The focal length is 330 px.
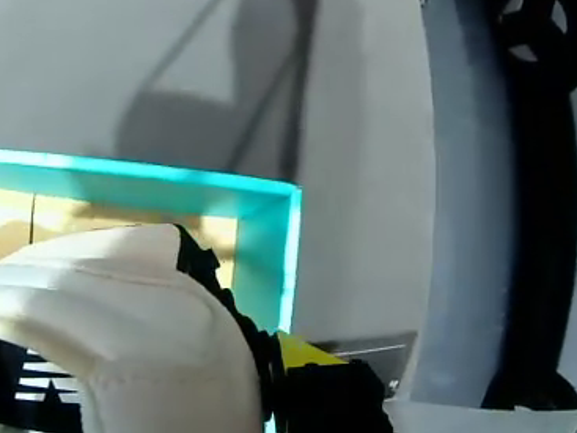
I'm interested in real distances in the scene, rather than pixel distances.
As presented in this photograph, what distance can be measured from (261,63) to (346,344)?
354 millimetres

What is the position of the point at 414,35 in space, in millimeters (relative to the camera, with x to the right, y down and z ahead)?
(212, -293, 461)

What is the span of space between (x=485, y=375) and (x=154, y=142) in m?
2.344

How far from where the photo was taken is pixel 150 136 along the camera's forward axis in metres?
0.311

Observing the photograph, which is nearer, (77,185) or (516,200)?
(77,185)

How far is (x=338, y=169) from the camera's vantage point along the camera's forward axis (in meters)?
0.392

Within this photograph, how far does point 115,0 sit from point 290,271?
363mm

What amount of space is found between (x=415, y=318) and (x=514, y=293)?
6.589 ft

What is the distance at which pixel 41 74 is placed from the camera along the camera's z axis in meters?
0.264

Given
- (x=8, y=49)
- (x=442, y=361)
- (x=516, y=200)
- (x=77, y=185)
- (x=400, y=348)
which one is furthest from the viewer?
(x=516, y=200)

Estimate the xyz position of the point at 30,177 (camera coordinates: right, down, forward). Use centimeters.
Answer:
(-18.7, -2.8, 18.8)

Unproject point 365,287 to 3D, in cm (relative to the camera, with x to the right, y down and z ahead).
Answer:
(9.7, 8.8, 40.4)

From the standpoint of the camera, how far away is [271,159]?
0.360 m

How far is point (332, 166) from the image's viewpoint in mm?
389

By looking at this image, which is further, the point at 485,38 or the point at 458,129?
the point at 485,38

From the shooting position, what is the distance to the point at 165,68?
318 mm

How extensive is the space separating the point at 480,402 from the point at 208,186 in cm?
246.3

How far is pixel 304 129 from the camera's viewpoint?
1.235ft

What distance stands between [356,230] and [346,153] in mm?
94

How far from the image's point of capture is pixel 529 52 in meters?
1.642

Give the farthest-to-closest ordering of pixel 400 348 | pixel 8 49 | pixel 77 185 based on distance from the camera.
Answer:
pixel 400 348
pixel 8 49
pixel 77 185

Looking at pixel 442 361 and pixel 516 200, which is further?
pixel 516 200

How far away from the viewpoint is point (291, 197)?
21.7 centimetres
